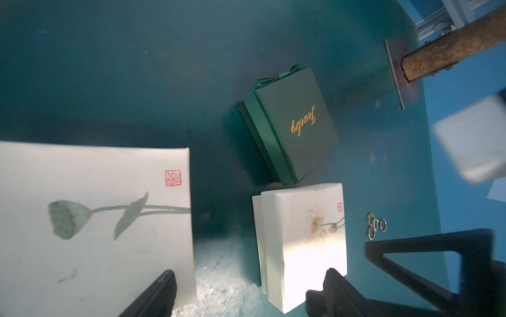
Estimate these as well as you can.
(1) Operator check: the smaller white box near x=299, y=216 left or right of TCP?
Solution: Compared with the jaws, the smaller white box near x=299, y=216 is off to the right.
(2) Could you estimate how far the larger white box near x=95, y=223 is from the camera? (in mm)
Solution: Along the camera's viewing axis, the larger white box near x=95, y=223 is 84 mm out.
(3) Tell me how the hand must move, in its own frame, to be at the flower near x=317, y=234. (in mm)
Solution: Using the gripper's own axes, the move from the fingertips to the flower near x=317, y=234 is 56 mm right, 26 mm down and 47 mm forward.
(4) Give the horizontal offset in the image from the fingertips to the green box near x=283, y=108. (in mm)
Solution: The left/right gap between the gripper fingers and the green box near x=283, y=108 measures 29 mm right.
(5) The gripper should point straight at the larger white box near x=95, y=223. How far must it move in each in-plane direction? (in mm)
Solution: Before approaching the larger white box near x=95, y=223, the arm must first move 73 mm left and 28 mm up.
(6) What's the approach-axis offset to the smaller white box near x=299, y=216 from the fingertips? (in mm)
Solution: For the fingertips to be even with the smaller white box near x=299, y=216, the arm must advance 47 mm.
